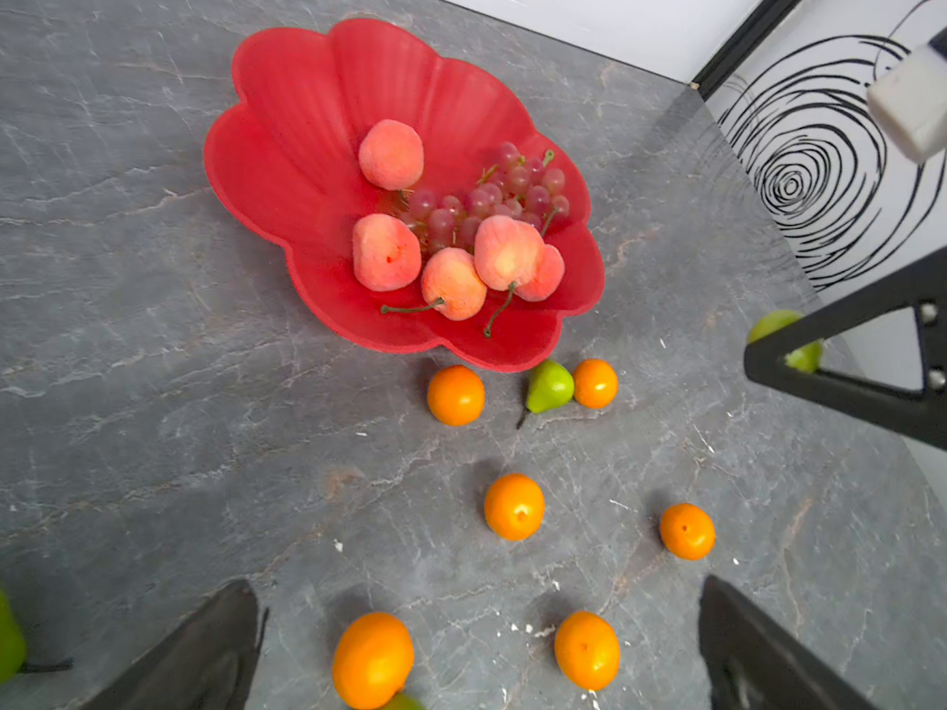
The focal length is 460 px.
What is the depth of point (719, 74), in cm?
71.6
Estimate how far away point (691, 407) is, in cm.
38.2
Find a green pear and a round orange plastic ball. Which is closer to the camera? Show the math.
Green pear: at (551, 388), depth ~ 29.0 cm
Round orange plastic ball: at (373, 661), depth ~ 18.2 cm
Compare the depths: 18.2 < 29.0
Closer: round orange plastic ball
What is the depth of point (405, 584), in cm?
22.6
